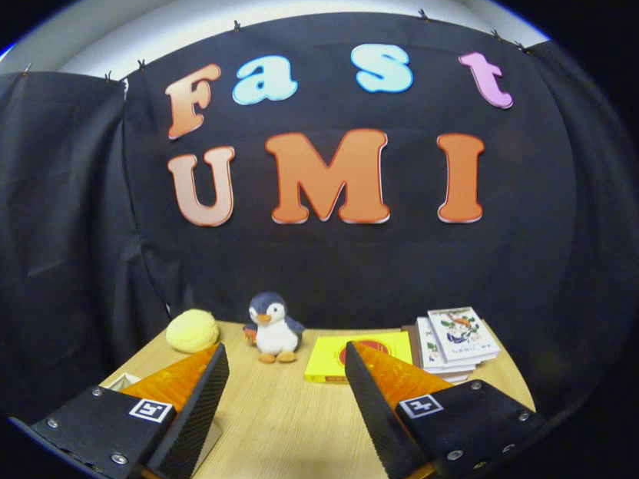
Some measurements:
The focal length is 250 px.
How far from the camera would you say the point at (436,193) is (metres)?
0.662 m.
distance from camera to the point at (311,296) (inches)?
33.1 in.
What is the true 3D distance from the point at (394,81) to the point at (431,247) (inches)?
22.6 in.
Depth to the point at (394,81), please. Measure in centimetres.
57.8 cm.
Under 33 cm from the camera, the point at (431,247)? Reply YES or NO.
NO.
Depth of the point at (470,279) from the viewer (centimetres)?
70.1 cm.
